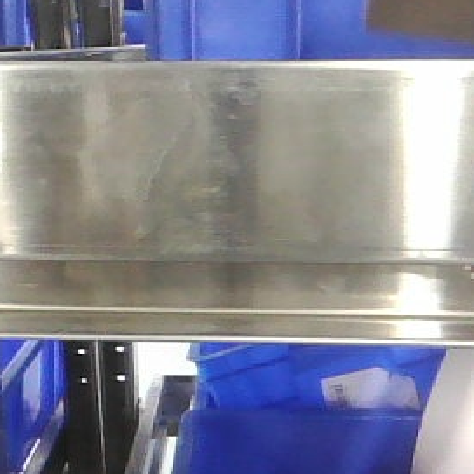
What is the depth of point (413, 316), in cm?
33.4
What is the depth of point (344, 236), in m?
0.297
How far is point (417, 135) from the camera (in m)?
0.287
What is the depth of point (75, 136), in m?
0.296
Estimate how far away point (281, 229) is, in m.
0.299
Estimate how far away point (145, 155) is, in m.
0.296
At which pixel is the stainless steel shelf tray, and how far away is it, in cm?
(459, 203), 29.3 cm
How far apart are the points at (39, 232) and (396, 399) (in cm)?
71.3
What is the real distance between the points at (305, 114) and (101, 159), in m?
0.071
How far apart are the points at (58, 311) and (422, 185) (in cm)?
14.8
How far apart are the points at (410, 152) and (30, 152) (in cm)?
13.0
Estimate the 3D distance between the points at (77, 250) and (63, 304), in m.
0.044
